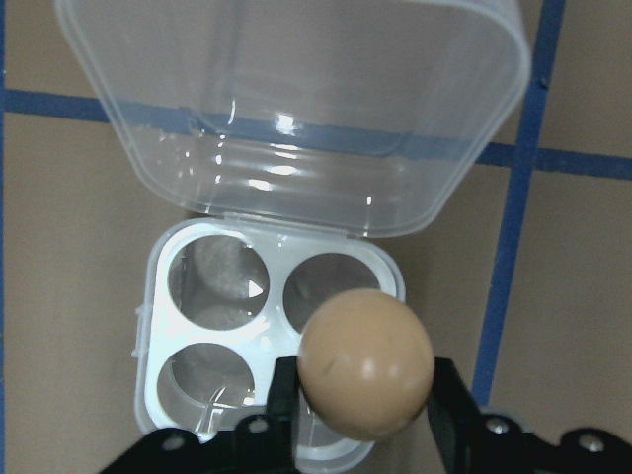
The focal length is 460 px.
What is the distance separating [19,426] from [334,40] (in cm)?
23.8

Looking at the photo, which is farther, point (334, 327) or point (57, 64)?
point (57, 64)

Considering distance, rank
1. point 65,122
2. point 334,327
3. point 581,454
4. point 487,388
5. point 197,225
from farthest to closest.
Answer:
point 487,388 > point 65,122 > point 197,225 > point 334,327 > point 581,454

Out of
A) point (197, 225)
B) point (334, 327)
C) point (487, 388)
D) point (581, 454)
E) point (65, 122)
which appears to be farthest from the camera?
point (487, 388)

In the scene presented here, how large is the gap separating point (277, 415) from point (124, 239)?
131 mm

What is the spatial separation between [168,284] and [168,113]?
0.251 feet

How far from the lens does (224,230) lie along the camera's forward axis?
0.179 metres

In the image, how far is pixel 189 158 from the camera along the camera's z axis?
0.204m

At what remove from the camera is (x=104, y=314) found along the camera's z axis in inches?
8.53

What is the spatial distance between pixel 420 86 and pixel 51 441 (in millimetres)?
246

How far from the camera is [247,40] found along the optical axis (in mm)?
196

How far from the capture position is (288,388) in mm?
130

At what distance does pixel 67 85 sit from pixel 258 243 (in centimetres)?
11.3

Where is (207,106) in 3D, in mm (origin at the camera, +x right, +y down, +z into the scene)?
(-49, -58, 201)

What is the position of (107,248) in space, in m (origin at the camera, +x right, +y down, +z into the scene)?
(-0.099, 0.005, 0.212)

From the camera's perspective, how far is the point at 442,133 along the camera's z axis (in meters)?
0.205

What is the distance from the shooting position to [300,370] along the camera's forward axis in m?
0.136

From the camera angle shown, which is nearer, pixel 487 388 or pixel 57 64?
pixel 57 64

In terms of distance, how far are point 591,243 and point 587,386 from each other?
0.236ft

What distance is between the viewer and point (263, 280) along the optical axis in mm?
200

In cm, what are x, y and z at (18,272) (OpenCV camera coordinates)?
(-14.1, 1.6, 21.3)

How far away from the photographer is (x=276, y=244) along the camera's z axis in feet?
0.586

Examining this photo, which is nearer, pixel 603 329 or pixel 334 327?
pixel 334 327
